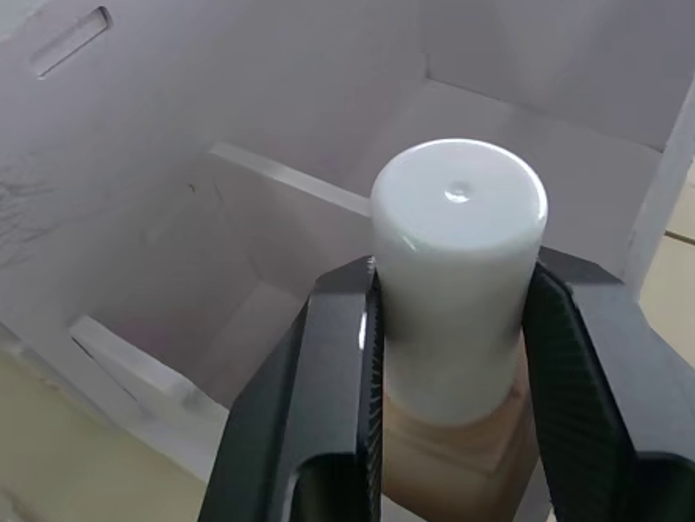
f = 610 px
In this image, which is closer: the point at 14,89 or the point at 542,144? The point at 14,89.
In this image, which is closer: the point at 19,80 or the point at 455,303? The point at 455,303.
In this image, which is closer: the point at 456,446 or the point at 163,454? The point at 456,446.
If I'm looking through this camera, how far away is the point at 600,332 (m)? 0.069 m.
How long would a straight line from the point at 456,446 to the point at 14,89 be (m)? 0.103 m.
